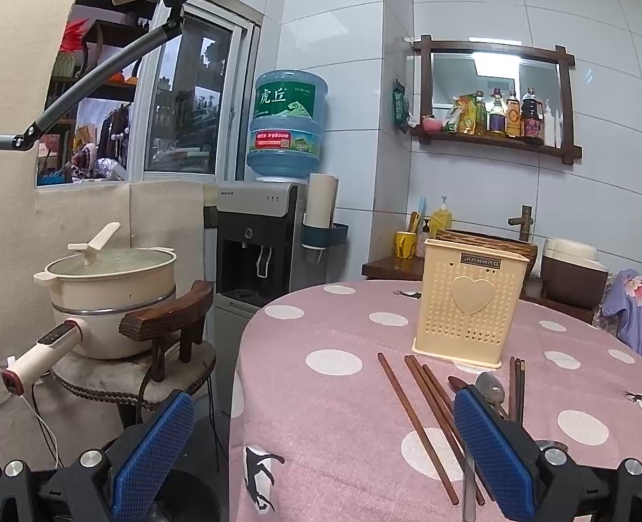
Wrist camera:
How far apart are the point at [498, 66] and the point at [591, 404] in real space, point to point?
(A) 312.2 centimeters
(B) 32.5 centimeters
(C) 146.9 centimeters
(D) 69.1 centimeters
C
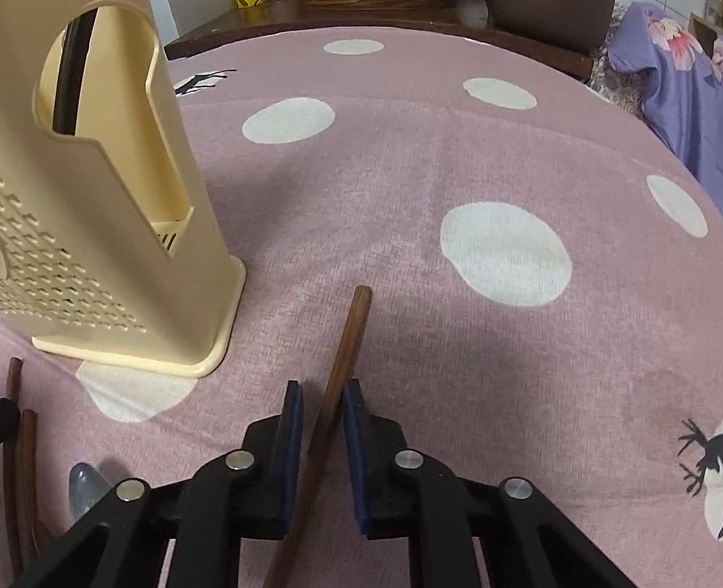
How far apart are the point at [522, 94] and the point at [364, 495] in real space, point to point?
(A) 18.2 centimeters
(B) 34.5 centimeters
B
